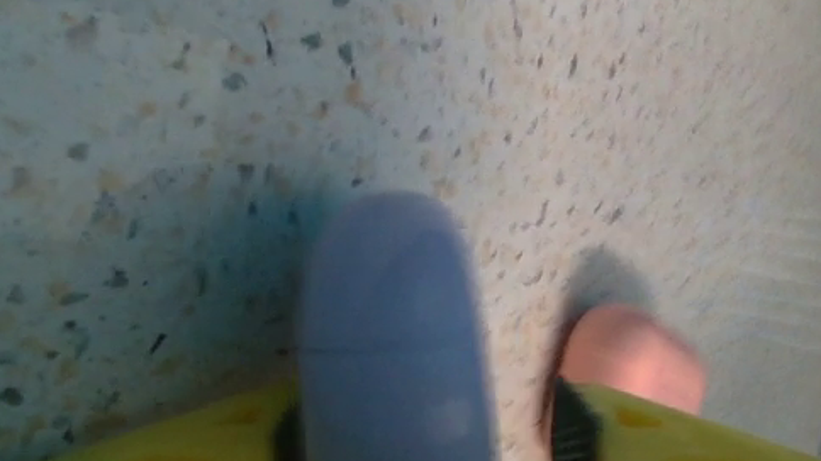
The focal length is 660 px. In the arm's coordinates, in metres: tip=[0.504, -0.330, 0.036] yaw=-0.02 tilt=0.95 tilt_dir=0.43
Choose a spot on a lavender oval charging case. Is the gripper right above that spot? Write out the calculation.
Lavender oval charging case: at (396, 361)
Where the gripper would land: (436, 416)
Gap right in the picture ≈ -0.013 m
Gap up in the picture ≈ 0.013 m
Picture right, in the arm's axes = (cos(yaw), sin(yaw)) = (cos(-0.02), sin(-0.02)) = (1.000, -0.020)
Picture up, in the arm's axes = (-sin(yaw), cos(yaw)) = (0.020, 1.000)
Move = gap right × picture right + gap up × picture up = -0.013 × (1.000, -0.020) + 0.013 × (0.020, 1.000) = (-0.013, 0.013) m
Target = tip + move = (0.504, -0.330) + (-0.013, 0.013) = (0.491, -0.317) m
Length of the move = √((-0.013)² + 0.013²) = 0.018 m
Lined up (within 0.02 m)? 0.018 < 0.02, so yes
